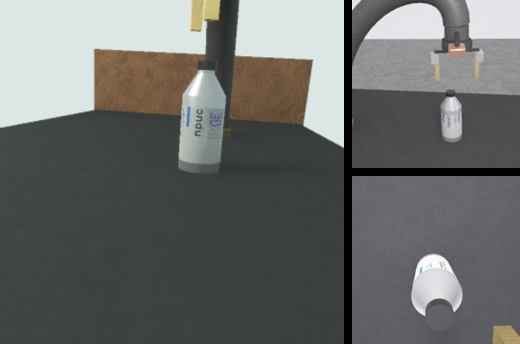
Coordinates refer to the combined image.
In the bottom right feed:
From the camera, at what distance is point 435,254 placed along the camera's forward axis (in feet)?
1.042

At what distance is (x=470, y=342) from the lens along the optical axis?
370 mm

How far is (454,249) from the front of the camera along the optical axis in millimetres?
320

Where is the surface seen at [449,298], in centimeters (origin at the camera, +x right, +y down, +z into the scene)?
(1.5, 4.3, 18.5)

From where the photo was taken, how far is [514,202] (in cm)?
30.6

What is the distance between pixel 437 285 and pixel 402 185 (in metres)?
0.198

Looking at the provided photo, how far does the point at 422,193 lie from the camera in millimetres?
293

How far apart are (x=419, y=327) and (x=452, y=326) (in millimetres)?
71

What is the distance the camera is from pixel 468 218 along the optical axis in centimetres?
30.8

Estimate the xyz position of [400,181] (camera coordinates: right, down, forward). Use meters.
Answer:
(-0.063, -0.139, 0.286)

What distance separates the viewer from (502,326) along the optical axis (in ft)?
0.373

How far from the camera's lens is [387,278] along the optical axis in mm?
325

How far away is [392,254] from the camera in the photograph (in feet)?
1.033

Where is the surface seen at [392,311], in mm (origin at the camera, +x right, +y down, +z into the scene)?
(-91, 108, 342)

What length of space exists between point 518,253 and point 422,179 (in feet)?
0.753
